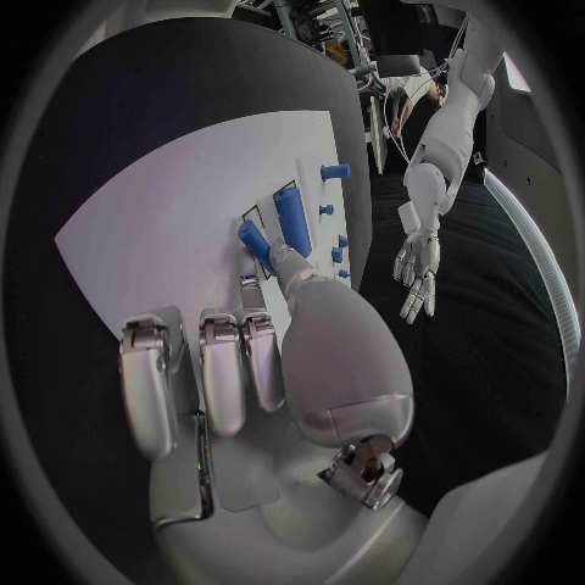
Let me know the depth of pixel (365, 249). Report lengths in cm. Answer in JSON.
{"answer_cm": 62.2}
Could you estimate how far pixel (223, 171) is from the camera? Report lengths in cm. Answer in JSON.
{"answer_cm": 11.6}
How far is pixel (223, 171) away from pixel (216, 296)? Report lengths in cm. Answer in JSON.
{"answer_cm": 8.5}
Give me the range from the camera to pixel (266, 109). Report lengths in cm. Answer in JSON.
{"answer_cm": 13.7}
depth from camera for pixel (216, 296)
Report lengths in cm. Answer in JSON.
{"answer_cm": 12.9}
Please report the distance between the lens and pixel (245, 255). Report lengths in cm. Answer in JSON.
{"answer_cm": 13.6}
